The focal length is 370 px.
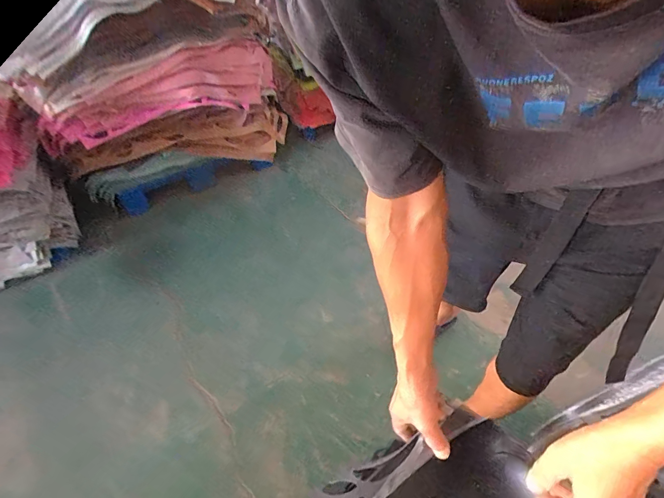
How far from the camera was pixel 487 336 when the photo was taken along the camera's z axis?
1.386m

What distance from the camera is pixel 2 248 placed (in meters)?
1.612

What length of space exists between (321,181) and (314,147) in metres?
0.202

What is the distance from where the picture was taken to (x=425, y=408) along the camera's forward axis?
19.65 inches

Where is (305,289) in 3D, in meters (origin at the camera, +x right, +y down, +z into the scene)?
(-0.118, 0.183, 1.671)

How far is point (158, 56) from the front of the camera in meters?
1.350

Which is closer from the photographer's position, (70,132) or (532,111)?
(532,111)

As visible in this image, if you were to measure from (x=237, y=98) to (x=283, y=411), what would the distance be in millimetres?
1356

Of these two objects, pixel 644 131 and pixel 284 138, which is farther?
pixel 284 138

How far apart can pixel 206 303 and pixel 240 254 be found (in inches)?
11.61

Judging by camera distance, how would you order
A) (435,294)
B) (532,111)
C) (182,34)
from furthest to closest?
(182,34)
(435,294)
(532,111)

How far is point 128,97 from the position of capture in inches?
52.01

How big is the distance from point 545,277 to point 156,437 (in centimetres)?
141.1

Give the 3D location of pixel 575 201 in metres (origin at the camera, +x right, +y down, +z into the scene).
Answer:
(0.323, -0.063, 0.489)

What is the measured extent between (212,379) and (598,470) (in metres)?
1.114

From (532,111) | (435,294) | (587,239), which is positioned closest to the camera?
(532,111)

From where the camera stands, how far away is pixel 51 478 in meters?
1.229

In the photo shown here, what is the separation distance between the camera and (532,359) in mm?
661

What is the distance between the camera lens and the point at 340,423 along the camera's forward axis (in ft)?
3.574

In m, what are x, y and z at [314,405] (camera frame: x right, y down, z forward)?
(-0.054, 0.481, 1.132)

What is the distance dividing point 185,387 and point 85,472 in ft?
1.273

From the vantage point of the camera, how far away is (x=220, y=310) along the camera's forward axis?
1.607 m

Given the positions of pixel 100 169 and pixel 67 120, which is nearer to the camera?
pixel 67 120
